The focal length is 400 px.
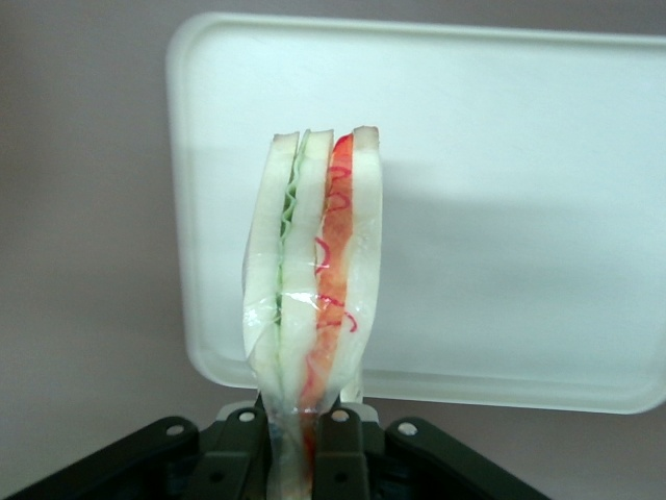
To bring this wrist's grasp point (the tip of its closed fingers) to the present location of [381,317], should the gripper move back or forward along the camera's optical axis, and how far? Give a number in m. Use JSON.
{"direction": "forward", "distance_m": 0.147}

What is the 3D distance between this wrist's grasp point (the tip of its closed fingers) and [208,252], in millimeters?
169

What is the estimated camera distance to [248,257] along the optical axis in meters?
0.138

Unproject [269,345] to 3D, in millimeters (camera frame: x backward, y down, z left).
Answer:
(-130, 29, 22)

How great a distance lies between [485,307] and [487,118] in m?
0.136

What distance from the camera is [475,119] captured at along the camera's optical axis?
0.261m

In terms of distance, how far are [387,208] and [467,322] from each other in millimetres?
109

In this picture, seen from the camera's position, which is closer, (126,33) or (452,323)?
(126,33)

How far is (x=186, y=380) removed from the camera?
340 mm

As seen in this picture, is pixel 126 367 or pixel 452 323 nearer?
pixel 452 323

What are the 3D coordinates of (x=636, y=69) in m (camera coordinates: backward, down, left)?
(-0.247, -0.114, -0.185)

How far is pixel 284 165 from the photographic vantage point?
0.160 m

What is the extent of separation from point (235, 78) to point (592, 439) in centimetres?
39.7

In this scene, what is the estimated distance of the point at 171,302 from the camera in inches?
12.49

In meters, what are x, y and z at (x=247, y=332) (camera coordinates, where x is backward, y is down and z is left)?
(-0.133, 0.025, 0.029)

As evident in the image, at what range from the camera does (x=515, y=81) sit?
253mm

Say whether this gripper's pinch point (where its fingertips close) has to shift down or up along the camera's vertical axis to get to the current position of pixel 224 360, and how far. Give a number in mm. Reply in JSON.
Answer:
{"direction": "down", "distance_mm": 34}

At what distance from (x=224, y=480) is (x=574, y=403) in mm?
333

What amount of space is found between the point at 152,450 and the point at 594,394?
0.344 metres

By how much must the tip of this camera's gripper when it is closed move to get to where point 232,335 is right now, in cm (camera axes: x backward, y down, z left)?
(-16.0, 1.2, 7.1)

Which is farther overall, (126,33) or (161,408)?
(161,408)

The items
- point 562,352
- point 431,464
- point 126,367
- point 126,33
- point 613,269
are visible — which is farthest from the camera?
point 126,367

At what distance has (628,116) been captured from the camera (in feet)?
0.840

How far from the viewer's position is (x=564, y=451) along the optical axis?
34.3 cm

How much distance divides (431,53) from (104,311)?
308mm

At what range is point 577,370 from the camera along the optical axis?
0.317 metres

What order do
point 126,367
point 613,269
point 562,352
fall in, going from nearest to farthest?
point 613,269 → point 562,352 → point 126,367
